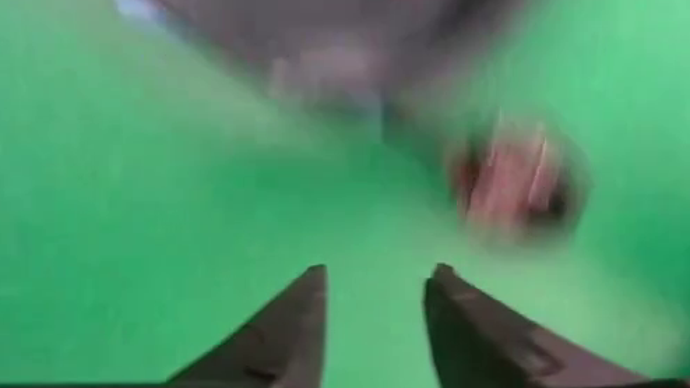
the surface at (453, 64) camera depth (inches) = 6.7
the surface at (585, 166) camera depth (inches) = 6.9
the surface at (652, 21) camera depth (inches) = 6.5
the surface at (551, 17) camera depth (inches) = 6.5
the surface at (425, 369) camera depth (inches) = 7.8
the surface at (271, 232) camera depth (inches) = 7.4
